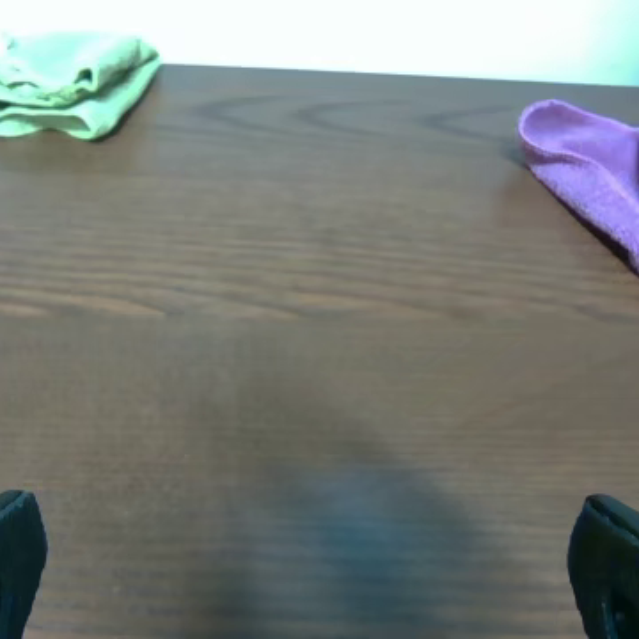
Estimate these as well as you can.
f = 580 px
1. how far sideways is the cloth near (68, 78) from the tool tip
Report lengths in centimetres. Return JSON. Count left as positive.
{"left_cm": 17.6}
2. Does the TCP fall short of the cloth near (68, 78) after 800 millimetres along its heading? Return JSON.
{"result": false}
